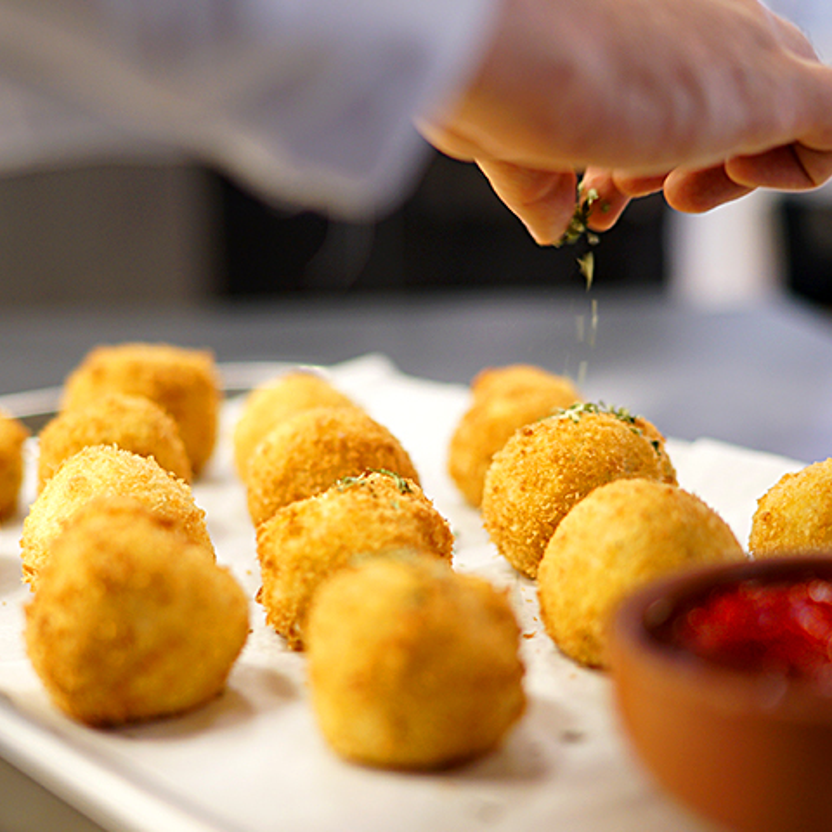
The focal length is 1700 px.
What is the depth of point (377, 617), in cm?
31.2
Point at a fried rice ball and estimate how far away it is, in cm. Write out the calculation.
Position in the image: (132, 617)
Opposite edges: (82, 508), (177, 713)
Size in pixels = √((177 - 82)² + (713 - 508)²) = 226 px
Actual size ≈ 4.4 cm
Distance from the camera = focal length · actual size / size in pixels = 1700 · 4.4 / 226 = 33.1 cm
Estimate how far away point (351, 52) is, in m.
0.28
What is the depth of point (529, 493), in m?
0.43
